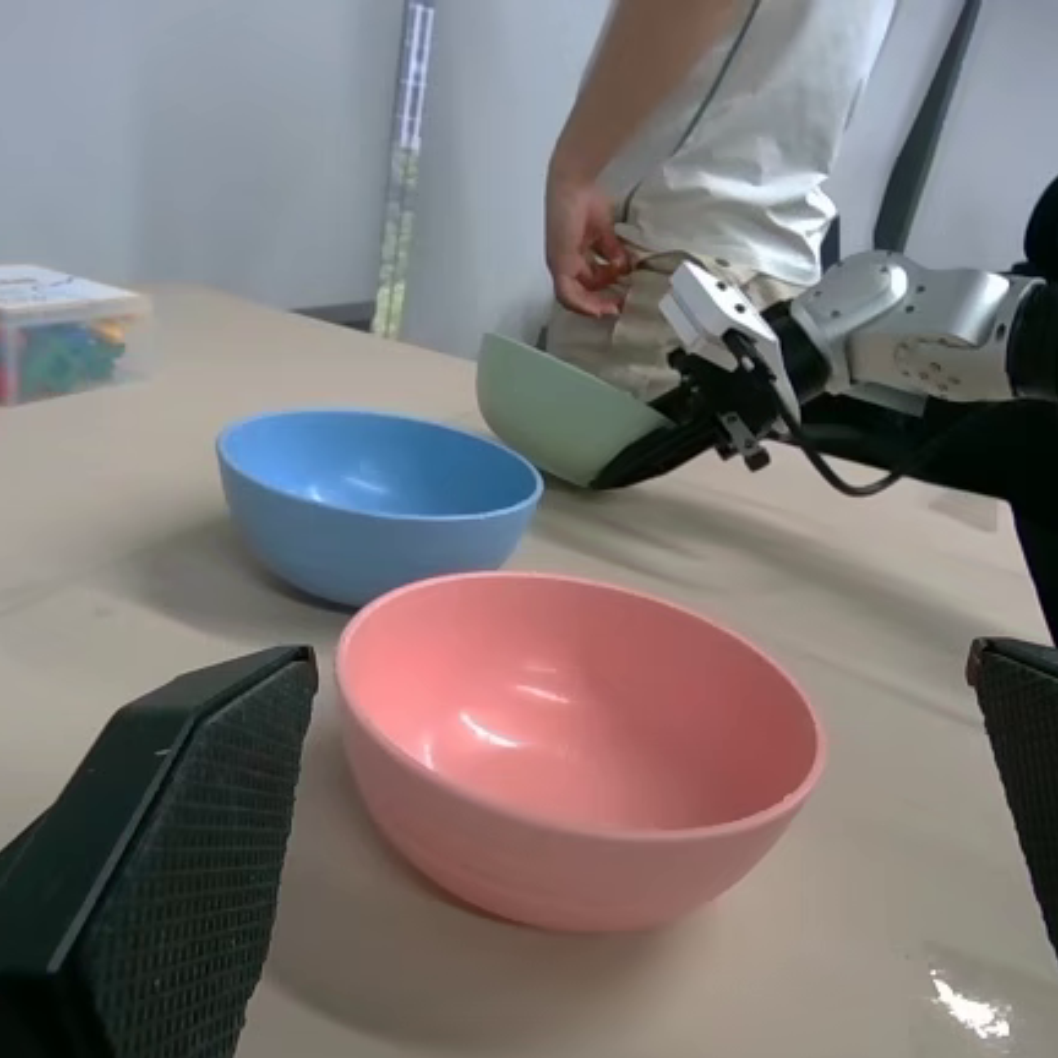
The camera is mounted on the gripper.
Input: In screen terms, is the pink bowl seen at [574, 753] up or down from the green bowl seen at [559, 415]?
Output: down
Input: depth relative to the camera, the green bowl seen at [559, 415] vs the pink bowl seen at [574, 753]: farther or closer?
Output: farther
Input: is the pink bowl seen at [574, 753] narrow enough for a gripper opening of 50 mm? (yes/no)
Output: no
